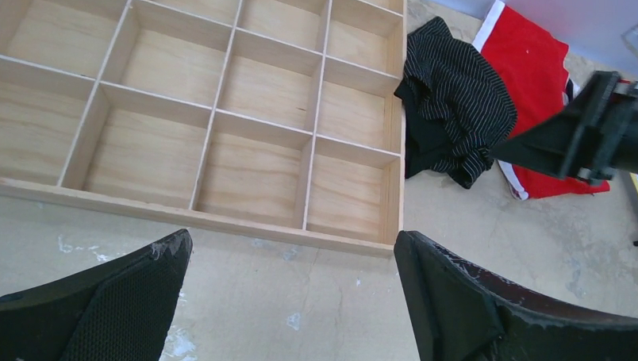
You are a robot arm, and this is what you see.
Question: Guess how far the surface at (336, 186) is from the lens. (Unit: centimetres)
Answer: Approx. 41.5 cm

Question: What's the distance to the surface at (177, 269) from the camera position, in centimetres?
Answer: Approx. 13.2 cm

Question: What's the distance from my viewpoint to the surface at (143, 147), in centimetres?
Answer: Approx. 35.9 cm

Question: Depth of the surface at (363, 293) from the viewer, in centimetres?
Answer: Approx. 38.9 cm

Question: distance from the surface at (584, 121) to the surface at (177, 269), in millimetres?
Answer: Approx. 347 mm

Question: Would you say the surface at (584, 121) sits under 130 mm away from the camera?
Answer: No

